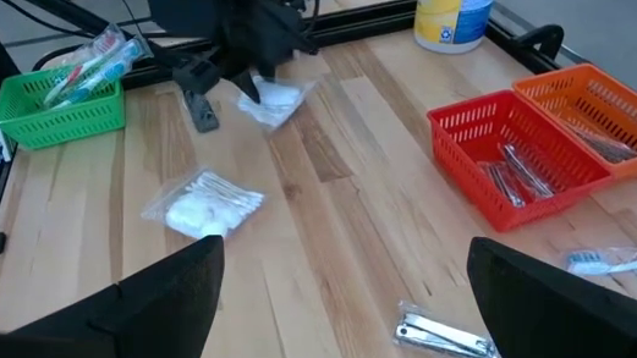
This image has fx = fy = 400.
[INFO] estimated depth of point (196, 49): 64.9 centimetres
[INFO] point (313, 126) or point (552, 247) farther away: point (313, 126)
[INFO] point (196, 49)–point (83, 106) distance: 22.1 centimetres
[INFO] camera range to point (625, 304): 6.9 centimetres
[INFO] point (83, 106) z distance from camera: 49.1 centimetres
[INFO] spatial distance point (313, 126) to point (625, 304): 46.8 centimetres
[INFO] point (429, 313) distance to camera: 34.4 centimetres
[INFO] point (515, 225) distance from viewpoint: 39.1 centimetres
